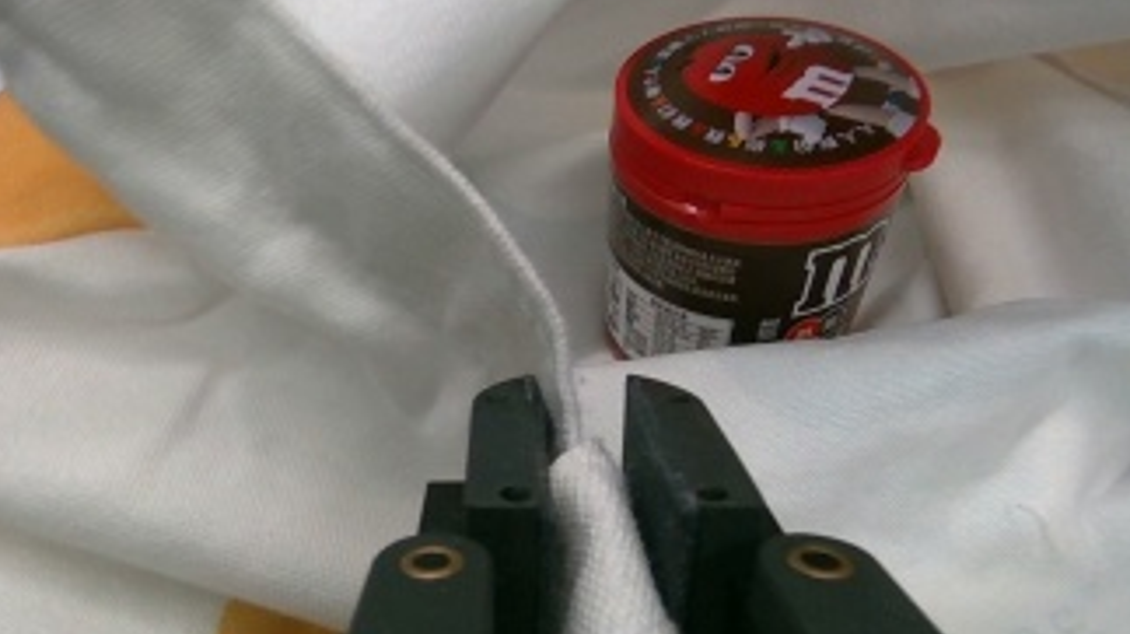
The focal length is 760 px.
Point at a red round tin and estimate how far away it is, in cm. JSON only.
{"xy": [774, 134], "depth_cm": 14.5}
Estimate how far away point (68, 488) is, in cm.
11.5
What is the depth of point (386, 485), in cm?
12.7
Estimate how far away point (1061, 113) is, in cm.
20.3
